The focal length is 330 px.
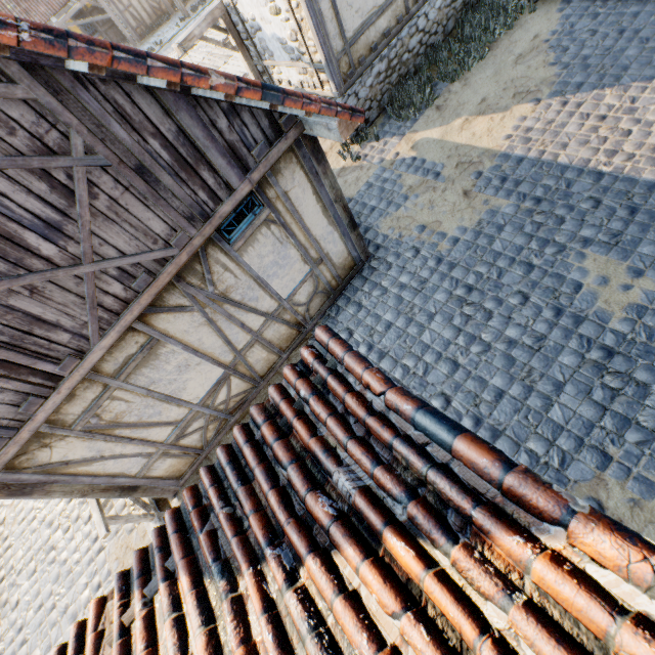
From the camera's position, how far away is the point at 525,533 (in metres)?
1.14

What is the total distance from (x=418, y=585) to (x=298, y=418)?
1083 millimetres

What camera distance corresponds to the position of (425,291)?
573 cm

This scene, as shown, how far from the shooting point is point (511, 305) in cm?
505

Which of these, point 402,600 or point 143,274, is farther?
point 143,274

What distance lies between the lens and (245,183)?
368cm

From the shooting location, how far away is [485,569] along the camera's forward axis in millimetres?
1113

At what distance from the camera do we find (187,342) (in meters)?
4.57

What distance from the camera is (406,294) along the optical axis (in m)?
5.84

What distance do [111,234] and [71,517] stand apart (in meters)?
6.78

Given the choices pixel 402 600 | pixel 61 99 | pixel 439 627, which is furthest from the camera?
pixel 61 99

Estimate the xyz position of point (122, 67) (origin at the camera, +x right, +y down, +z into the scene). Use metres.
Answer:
(-1.30, -1.65, 2.08)

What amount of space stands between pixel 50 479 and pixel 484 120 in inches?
378

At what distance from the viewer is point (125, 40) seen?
22.2 m

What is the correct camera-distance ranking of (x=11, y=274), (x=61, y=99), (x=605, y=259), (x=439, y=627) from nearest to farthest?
(x=439, y=627)
(x=61, y=99)
(x=11, y=274)
(x=605, y=259)

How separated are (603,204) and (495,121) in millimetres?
2914

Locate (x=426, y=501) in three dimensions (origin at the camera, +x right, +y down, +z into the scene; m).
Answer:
(0.41, 0.73, 1.37)

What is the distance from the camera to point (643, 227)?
479 centimetres

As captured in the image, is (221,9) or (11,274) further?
(221,9)

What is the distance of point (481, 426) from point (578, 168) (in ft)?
15.5

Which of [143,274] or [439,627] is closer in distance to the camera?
[439,627]

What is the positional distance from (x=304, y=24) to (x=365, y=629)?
8.91 meters

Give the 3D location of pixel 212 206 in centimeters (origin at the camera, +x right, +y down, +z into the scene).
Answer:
(-127, -133, 360)
